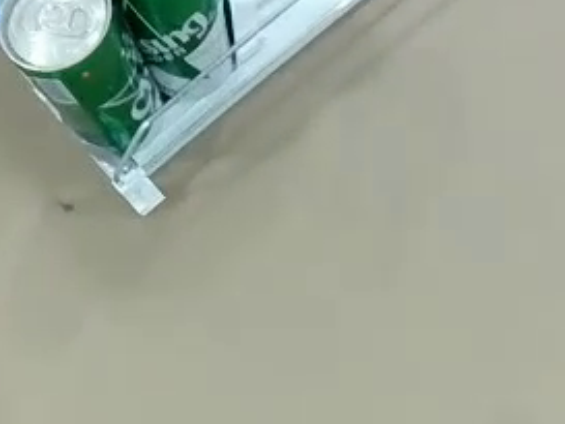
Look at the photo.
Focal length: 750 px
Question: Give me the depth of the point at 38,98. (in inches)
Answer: 17.8 inches

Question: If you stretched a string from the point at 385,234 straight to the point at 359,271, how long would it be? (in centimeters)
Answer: 2.7 centimeters

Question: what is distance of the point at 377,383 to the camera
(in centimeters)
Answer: 40.9 centimeters

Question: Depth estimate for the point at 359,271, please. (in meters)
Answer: 0.422 meters

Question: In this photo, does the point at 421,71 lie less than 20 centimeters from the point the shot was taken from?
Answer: Nope

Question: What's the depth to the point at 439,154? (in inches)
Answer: 17.1 inches

